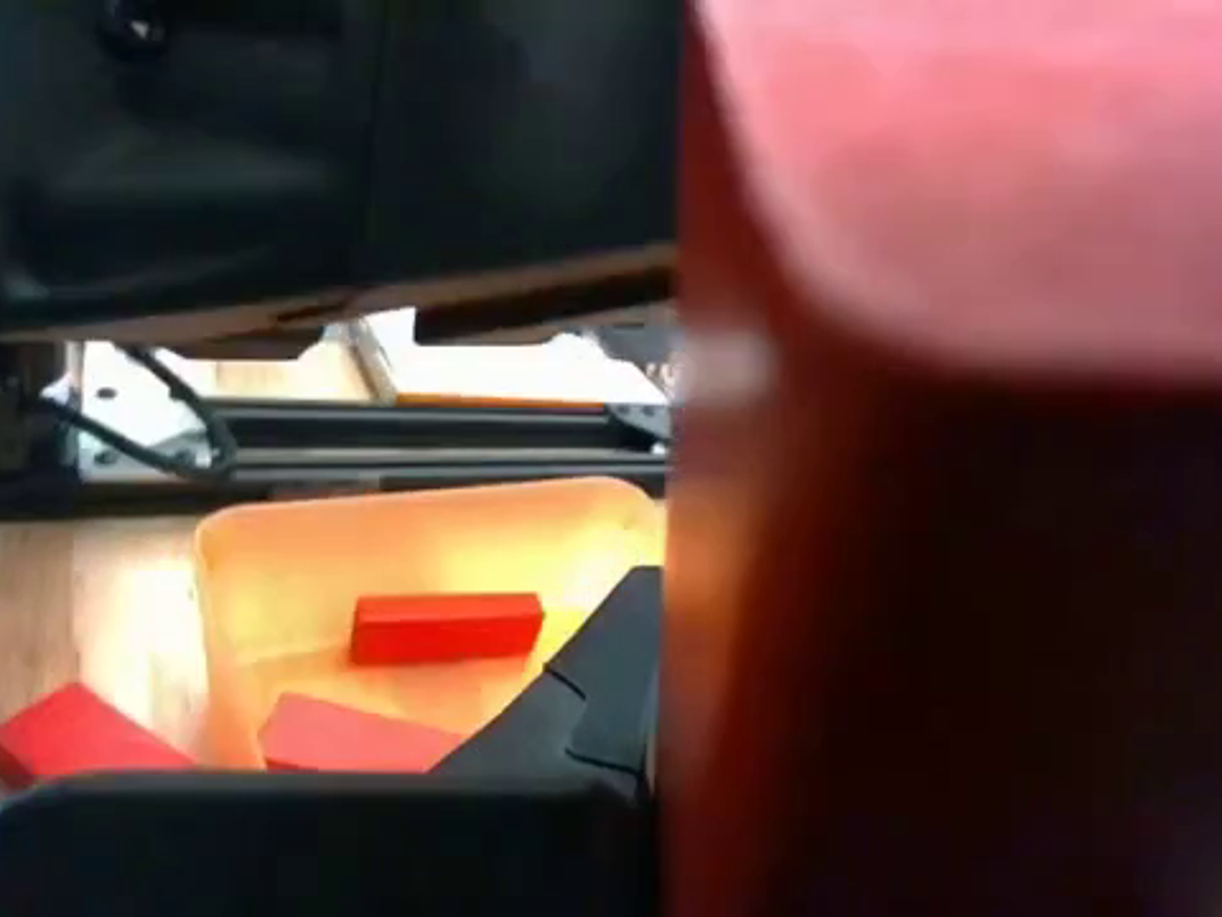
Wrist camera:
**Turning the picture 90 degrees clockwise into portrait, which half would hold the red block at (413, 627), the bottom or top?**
Top

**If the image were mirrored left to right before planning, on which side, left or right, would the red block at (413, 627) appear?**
Right

